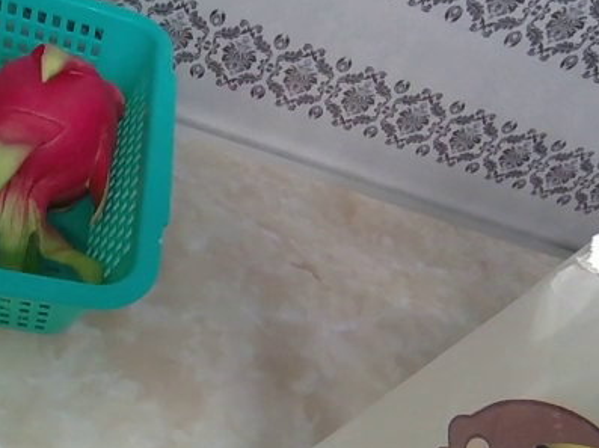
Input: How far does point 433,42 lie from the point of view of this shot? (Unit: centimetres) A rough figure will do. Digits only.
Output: 53
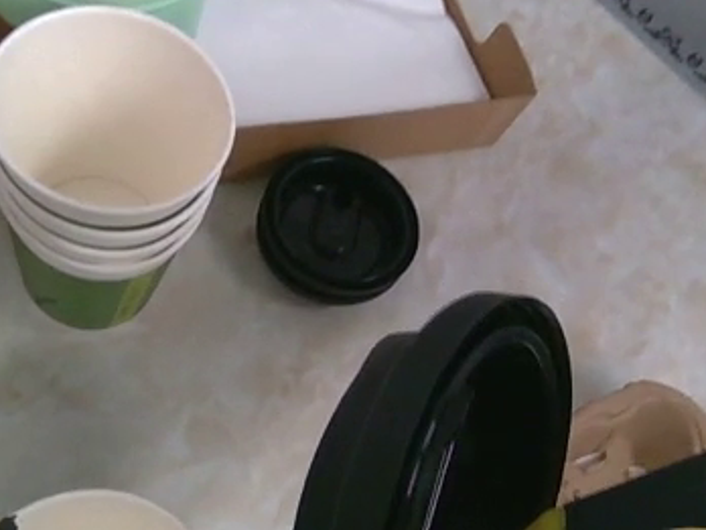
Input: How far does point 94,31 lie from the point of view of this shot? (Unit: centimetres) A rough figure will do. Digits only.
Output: 30
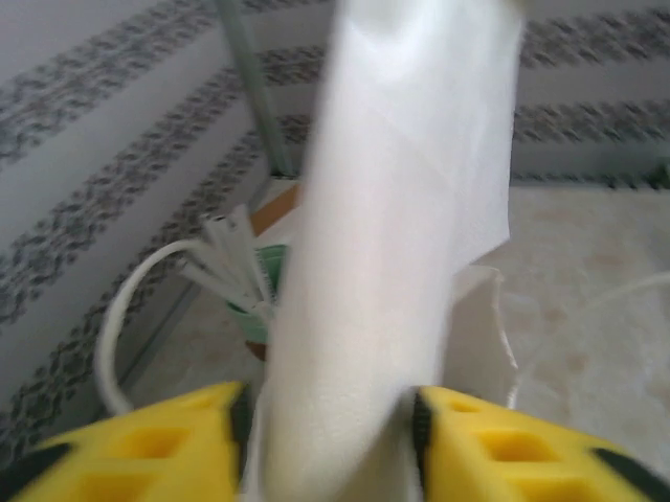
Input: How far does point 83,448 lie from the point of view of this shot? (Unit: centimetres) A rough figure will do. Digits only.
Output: 6
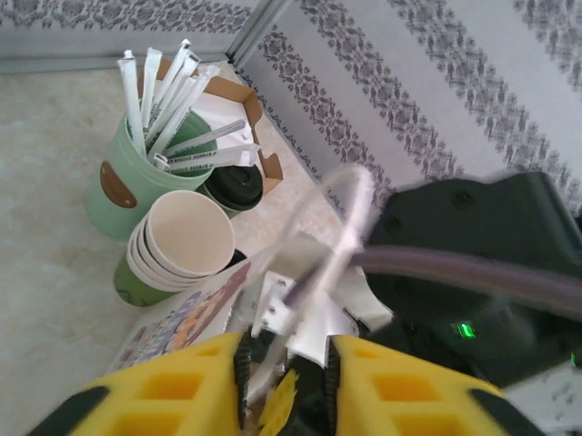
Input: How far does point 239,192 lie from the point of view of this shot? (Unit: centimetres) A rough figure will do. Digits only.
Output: 45
